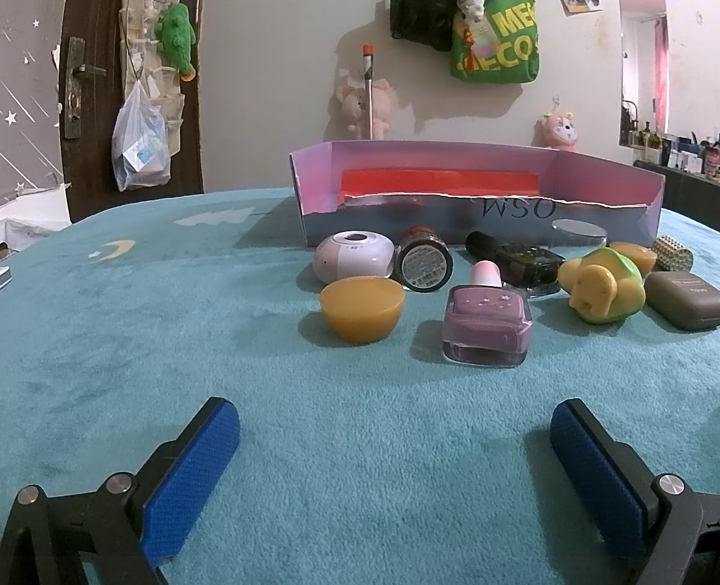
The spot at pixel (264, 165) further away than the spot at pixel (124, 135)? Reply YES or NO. YES
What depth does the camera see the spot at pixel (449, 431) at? approximately 10.8 cm
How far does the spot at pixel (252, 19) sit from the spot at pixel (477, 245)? approximately 144.6 cm
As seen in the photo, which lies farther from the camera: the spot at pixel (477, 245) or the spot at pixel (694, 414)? the spot at pixel (477, 245)
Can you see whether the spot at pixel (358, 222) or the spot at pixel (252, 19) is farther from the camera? the spot at pixel (252, 19)
